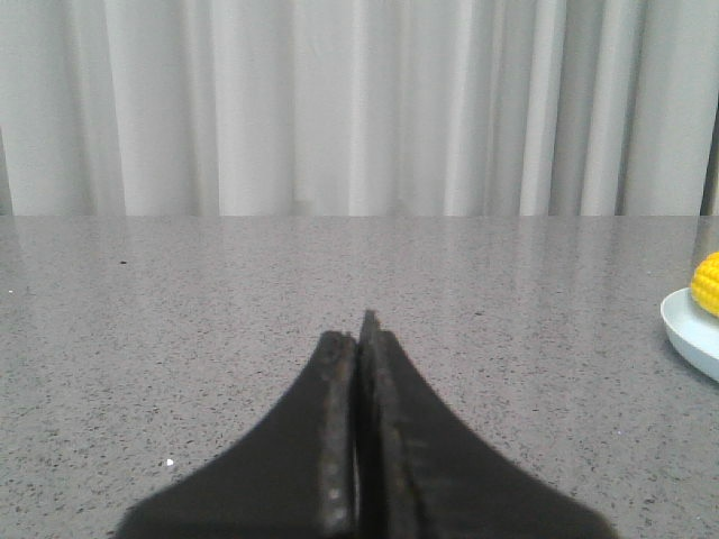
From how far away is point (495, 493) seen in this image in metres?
0.063

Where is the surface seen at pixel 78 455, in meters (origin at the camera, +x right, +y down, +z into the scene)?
(-0.138, 0.103, 0.271)

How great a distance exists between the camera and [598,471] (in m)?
0.258

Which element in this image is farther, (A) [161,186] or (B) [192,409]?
(A) [161,186]

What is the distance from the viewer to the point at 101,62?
704mm

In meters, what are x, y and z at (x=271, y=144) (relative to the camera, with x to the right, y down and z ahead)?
(-0.119, -0.133, 0.733)

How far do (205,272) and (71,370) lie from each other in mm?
195

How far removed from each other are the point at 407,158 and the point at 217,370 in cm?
47.7

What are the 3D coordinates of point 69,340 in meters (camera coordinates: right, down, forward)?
(-0.206, 0.068, 0.392)

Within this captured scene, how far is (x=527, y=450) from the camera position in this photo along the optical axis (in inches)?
10.72

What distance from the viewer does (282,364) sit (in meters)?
0.357

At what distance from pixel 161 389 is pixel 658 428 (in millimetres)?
276

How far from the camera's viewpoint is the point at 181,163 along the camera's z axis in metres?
0.750

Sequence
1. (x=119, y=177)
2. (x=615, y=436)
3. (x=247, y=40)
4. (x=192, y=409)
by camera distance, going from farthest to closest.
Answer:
(x=119, y=177) > (x=247, y=40) > (x=192, y=409) > (x=615, y=436)

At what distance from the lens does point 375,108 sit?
2.356ft

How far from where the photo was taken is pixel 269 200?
755 millimetres

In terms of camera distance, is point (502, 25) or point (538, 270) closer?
point (538, 270)

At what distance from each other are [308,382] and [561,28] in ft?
2.348

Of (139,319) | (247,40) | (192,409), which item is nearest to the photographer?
(192,409)

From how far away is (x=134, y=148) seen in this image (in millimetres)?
725

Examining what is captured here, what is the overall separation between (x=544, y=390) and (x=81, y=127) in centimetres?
67.7

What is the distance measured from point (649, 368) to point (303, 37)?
555 millimetres

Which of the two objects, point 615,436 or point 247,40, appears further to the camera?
point 247,40
